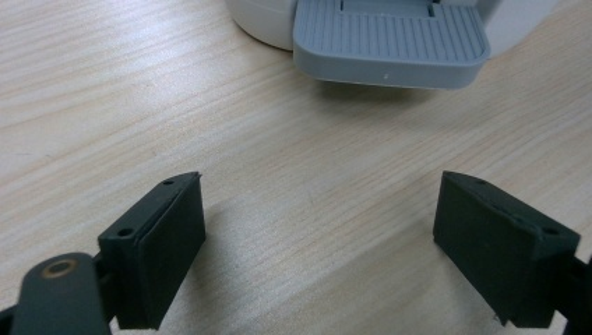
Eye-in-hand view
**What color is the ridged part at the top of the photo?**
Bluish grey

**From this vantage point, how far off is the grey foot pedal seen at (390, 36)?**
That's 10.4cm.

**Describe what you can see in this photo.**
Two dark gripper fingers reach in from the lower left and lower right over a light surface with a wood-grain pattern. At the top, partly cut off by the edge, is a white object with a ridged, bluish-grey ledge or pedal sticking out. The surface between the fingers is empty.

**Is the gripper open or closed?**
Open

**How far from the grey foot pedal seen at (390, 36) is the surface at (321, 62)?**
Just about 2.6cm.

